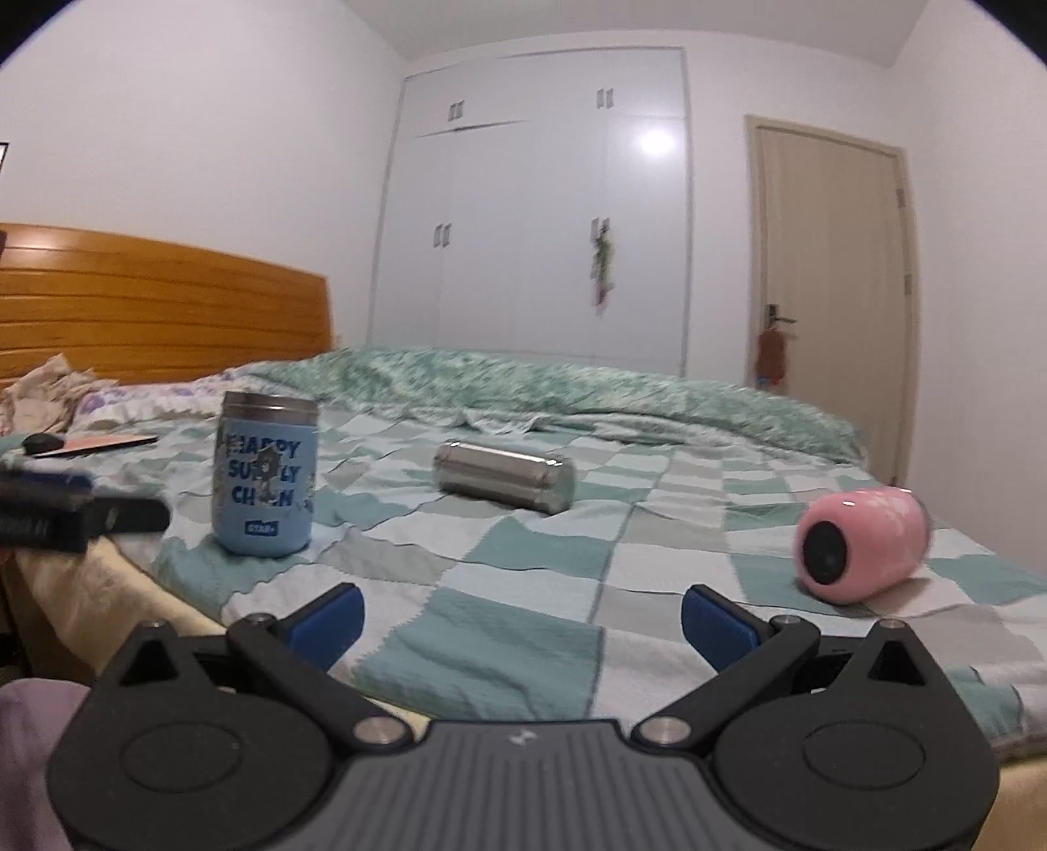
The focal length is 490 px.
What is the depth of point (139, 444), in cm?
69.0
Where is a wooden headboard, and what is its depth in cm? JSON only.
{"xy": [164, 302], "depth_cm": 127.0}
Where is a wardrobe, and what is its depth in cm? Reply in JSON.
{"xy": [537, 217], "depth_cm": 225.6}
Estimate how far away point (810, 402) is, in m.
2.004
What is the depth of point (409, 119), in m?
2.373
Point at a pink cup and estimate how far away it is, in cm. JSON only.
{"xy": [861, 547], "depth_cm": 26.6}
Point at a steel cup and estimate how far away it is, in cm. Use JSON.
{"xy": [504, 484], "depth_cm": 50.7}
